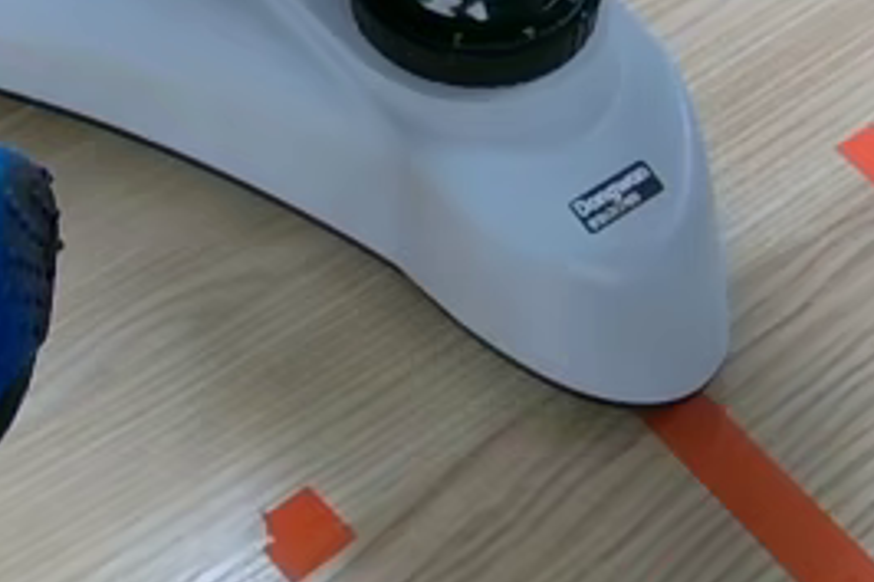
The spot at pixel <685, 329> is 3.1 centimeters above the table.
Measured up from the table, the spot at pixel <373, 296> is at 0.0 centimeters.
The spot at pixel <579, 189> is 5.9 centimeters above the table.
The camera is 30.7 centimeters above the table.
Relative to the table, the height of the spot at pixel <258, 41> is 6.2 centimeters.
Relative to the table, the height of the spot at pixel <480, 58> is 8.2 centimeters.
